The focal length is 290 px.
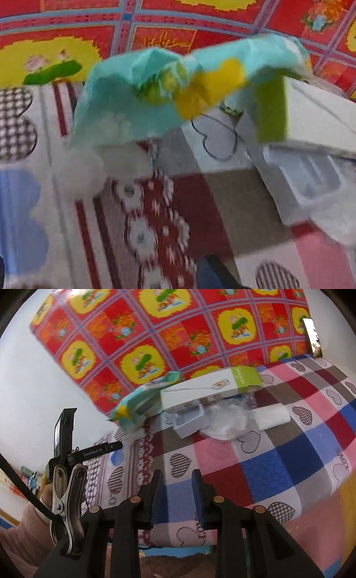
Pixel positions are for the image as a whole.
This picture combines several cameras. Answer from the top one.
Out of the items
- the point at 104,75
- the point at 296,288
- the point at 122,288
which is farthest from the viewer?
the point at 296,288

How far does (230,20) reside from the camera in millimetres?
279

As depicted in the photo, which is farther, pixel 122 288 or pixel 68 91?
pixel 68 91

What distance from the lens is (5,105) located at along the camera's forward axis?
22.2 centimetres

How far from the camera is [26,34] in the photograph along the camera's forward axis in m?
0.21

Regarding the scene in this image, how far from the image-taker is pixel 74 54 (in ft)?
0.81

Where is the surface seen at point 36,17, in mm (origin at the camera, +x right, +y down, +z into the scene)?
(-107, -108, 198)

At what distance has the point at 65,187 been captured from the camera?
20.5cm

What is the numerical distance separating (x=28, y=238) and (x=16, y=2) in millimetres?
181

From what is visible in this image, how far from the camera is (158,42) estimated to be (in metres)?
0.28

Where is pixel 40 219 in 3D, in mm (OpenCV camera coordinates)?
(-97, 53, 183)

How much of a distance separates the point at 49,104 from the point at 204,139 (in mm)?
149

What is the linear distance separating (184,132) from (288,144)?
99mm

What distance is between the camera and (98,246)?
18.7 cm

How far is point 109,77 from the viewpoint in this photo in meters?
0.15

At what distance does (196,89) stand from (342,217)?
22.0 centimetres

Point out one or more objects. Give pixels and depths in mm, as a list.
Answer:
- small white box (301,191): 241 mm
- white tissue wad (81,168): 219 mm
- table (25,233): 173 mm
